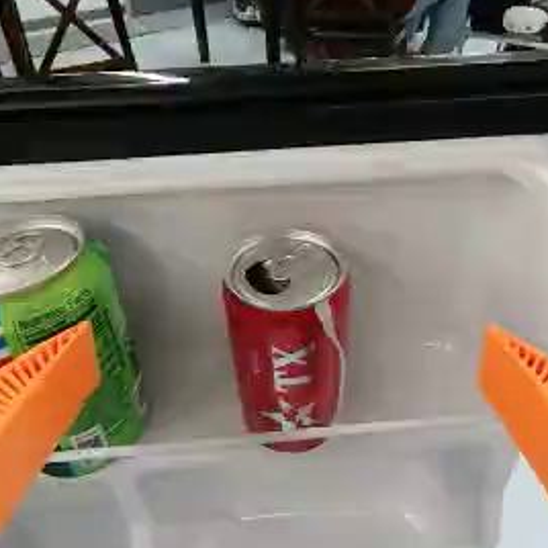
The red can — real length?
9.3 centimetres.

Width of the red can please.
5.1 centimetres.

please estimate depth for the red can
20.1 centimetres.

